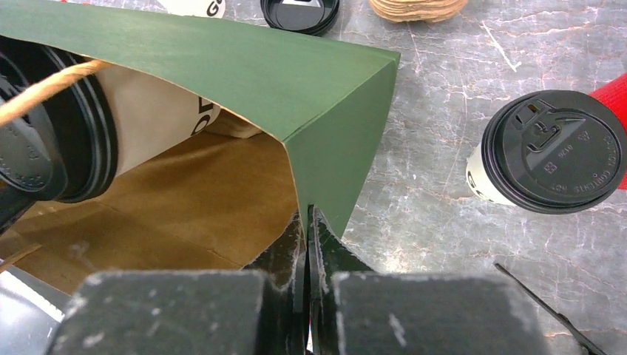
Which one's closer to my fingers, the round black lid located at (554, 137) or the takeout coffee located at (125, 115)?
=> takeout coffee
